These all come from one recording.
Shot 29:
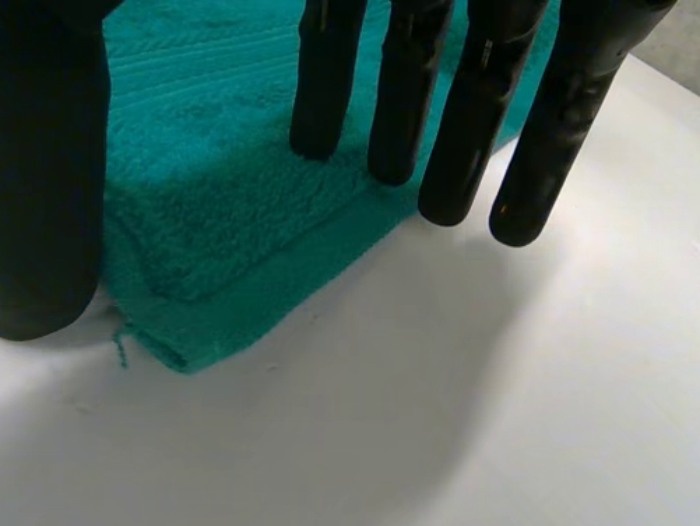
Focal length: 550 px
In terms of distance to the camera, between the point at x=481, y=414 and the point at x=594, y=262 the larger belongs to the point at x=594, y=262.
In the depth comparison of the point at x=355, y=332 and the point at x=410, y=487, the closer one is the point at x=410, y=487.
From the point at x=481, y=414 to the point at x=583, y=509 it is one inch.
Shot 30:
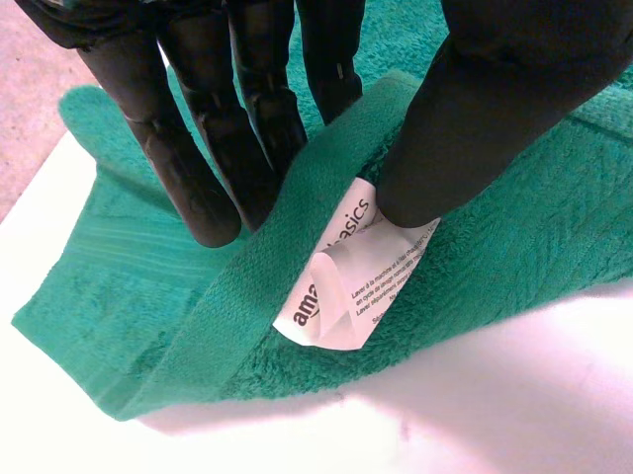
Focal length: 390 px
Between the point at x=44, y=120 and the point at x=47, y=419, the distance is seventeen inches.
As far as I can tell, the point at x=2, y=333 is thirteen inches from the camera.
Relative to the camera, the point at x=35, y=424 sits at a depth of ten inches.
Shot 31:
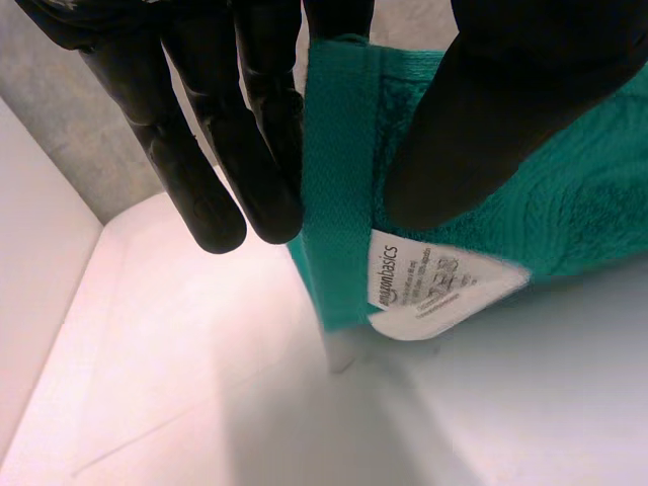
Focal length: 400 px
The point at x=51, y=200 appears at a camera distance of twenty-two inches.
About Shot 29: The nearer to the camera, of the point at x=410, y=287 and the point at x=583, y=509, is the point at x=583, y=509.
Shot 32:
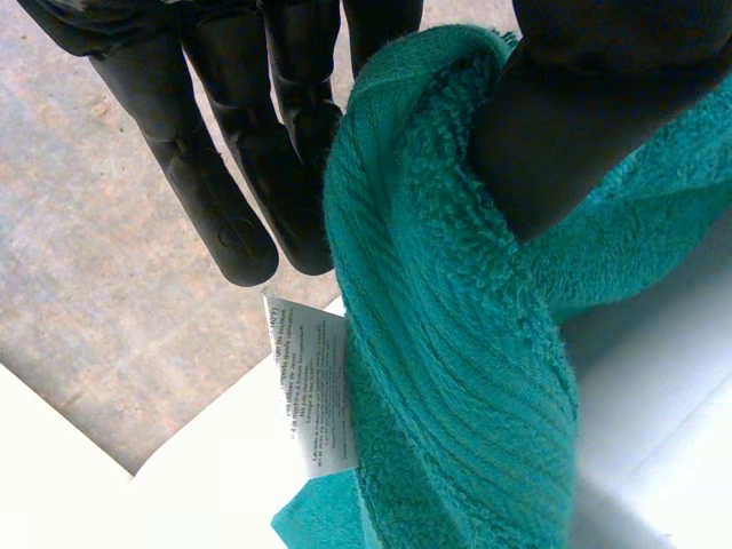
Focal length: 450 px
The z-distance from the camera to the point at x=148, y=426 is twenty-six inches.
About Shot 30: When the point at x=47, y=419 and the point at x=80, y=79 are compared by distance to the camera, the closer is the point at x=47, y=419.
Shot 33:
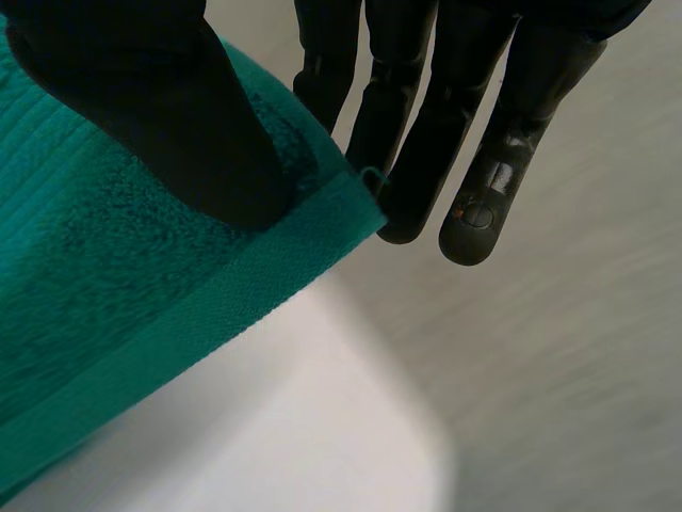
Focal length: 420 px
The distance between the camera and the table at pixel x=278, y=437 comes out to fifteen inches.
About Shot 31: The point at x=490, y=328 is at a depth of ten inches.
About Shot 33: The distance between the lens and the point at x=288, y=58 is twenty-four inches.
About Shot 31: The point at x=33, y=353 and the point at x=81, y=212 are thirteen inches apart.
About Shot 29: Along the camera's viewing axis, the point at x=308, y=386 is four inches out.
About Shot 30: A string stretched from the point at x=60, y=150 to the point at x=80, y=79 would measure four inches.
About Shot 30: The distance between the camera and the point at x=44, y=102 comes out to twenty inches.
